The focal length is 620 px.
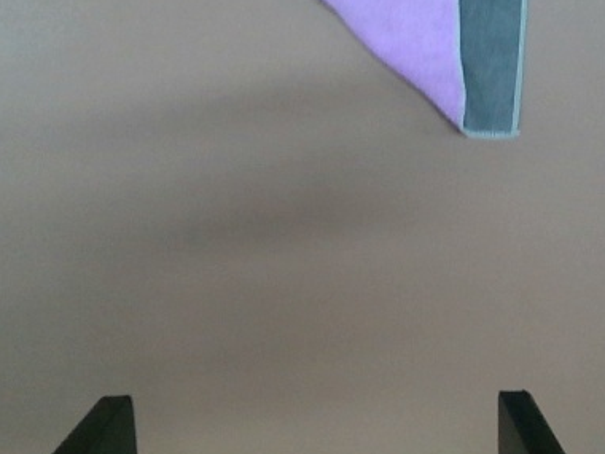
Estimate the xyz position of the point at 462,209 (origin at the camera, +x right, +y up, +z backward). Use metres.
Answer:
(0.143, 0.016, -0.544)

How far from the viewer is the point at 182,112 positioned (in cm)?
54.6

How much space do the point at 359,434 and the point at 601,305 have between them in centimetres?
27.1

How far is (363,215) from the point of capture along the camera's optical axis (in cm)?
55.8

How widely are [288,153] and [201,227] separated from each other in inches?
4.30

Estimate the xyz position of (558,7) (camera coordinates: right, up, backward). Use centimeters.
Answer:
(20.8, 17.9, -47.3)

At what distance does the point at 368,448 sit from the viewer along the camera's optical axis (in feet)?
2.117

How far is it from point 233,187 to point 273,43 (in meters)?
0.133

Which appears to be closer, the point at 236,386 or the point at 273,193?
the point at 273,193

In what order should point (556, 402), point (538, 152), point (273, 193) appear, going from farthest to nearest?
point (556, 402)
point (273, 193)
point (538, 152)

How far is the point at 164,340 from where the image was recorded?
2.062ft

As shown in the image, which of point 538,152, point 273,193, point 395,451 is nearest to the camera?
point 538,152

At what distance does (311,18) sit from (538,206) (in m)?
0.258

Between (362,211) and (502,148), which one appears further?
(362,211)

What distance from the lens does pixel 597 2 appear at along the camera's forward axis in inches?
18.40

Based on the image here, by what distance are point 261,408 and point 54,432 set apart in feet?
0.728

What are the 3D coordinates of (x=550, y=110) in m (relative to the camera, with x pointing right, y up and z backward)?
(0.211, 0.099, -0.503)

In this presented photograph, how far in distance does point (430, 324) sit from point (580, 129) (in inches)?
8.87

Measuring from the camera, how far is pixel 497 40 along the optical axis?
489mm

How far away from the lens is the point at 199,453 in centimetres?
67.2

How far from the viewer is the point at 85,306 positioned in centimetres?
62.6

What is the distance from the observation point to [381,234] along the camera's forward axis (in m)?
0.562
